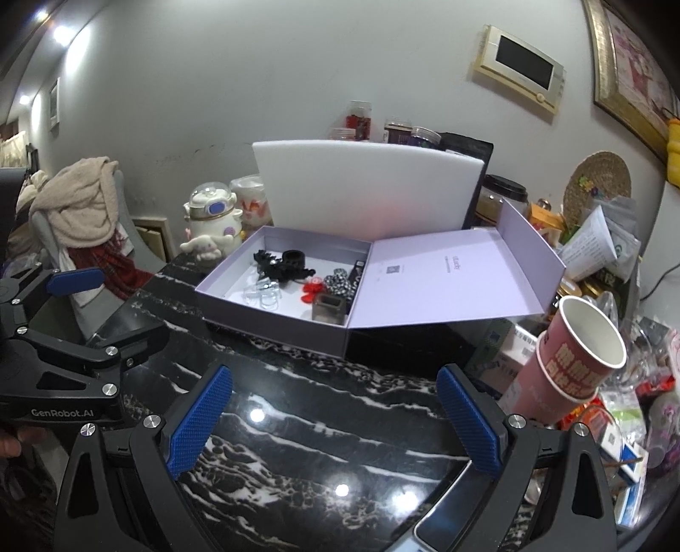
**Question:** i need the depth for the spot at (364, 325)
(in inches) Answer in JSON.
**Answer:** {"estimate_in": 11}

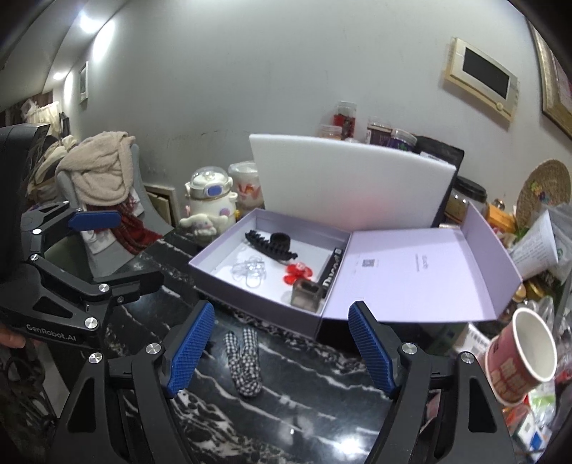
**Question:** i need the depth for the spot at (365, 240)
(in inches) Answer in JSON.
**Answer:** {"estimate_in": 15}

